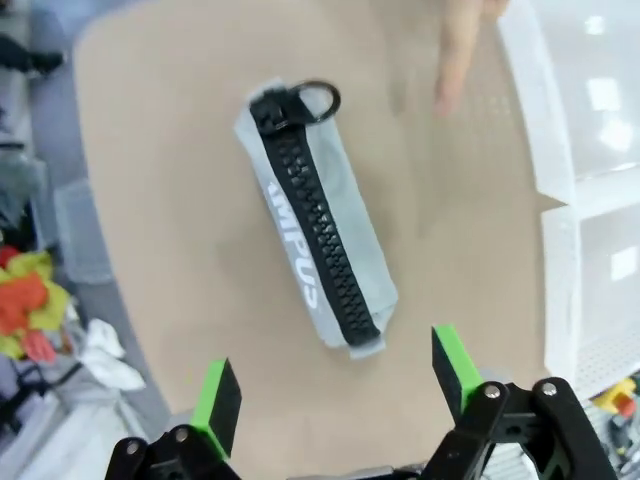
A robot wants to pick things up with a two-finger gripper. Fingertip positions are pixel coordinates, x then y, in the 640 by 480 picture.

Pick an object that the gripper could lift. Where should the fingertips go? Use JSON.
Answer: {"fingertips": [[264, 245], [352, 210]]}

